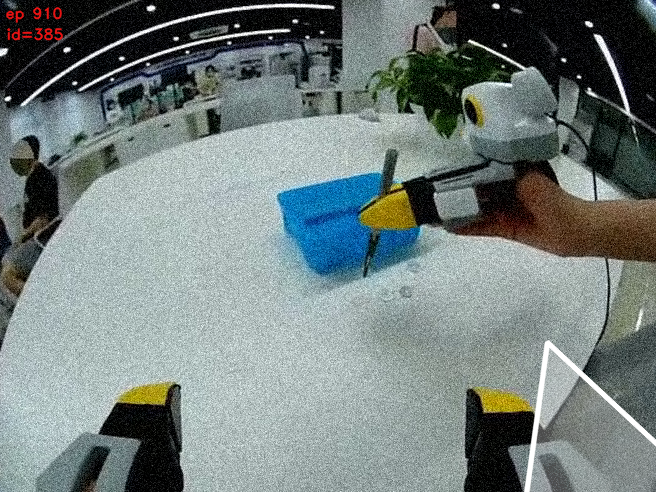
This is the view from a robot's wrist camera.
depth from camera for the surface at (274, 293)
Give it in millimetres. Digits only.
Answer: 277
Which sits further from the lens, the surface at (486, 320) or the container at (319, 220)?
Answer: container at (319, 220)
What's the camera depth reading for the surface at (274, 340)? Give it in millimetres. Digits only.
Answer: 232
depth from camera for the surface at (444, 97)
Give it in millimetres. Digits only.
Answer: 502
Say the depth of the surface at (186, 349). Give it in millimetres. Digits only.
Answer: 219
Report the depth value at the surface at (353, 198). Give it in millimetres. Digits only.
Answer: 401
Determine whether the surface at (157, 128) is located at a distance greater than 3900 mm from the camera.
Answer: No
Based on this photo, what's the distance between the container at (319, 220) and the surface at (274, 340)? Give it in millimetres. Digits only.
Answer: 199
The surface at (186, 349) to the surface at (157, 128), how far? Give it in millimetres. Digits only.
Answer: 2291
